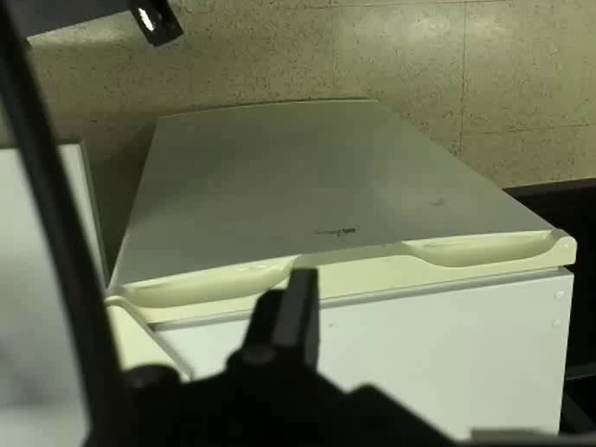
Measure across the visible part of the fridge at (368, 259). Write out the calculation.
Real size ~ 52.8 cm
Opposite edges: (132, 207), (569, 304)
Size in pixels = sqrt((569 - 132)**2 + (304 - 207)**2) = 448 px
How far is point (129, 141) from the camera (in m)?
1.322
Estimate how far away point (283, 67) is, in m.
1.334
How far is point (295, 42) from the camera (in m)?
1.320
